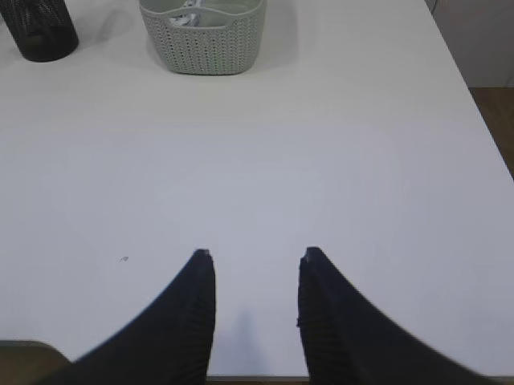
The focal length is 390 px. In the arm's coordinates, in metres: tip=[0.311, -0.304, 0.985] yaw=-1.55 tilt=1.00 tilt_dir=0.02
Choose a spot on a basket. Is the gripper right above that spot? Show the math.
Basket: pixel (202, 41)
Where the gripper would land: (251, 364)
Offset right in the image ~ -0.054 m
Offset up in the image ~ 0.350 m
Image right, in the arm's axes = (cos(yaw), sin(yaw)) = (cos(-1.55), sin(-1.55)) = (0.021, -1.000)
Image up, in the arm's axes = (-sin(yaw), cos(yaw)) = (1.000, 0.021)
Move = offset right * image right + offset up * image up = -0.054 * (0.021, -1.000) + 0.350 * (1.000, 0.021) = (0.349, 0.061) m
Target = tip + move = (0.311, -0.304) + (0.349, 0.061) = (0.660, -0.243) m
Length of the move = sqrt(0.349**2 + 0.061**2) = 0.354 m
Lined up (within 0.02 m)? 0.354 >= 0.02, so no
